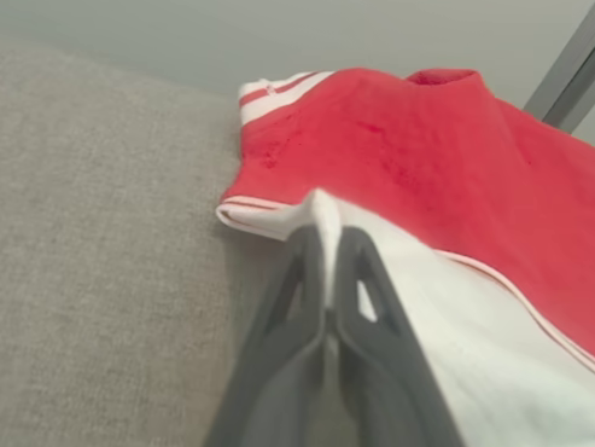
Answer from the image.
The point at column 83, row 231 is how far from the camera?
a: 0.19 meters
b: 0.12 meters
-> a: 0.19 meters
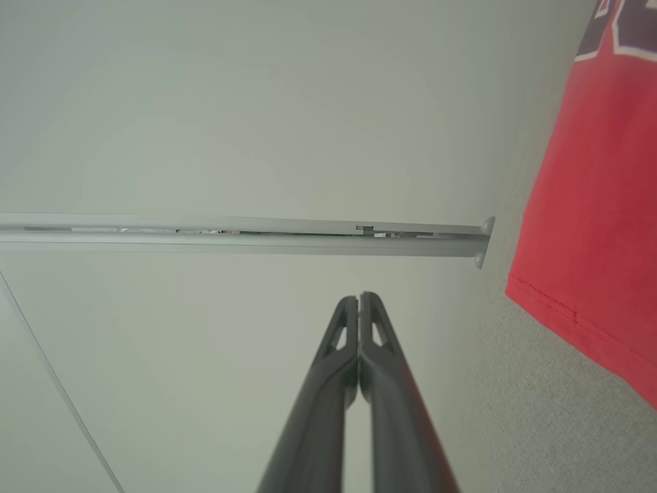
The point at column 425, row 187 is how far from the camera?
a: 0.17 meters
b: 0.64 meters
c: 0.33 meters
d: 1.23 meters
-> b: 0.64 meters
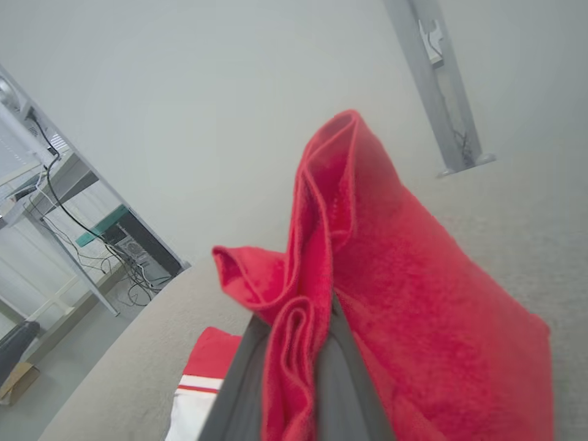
The point at column 329, row 76 is how far from the camera?
a: 0.62 meters
b: 0.30 meters
c: 2.66 meters
d: 1.28 meters
-> a: 0.62 meters
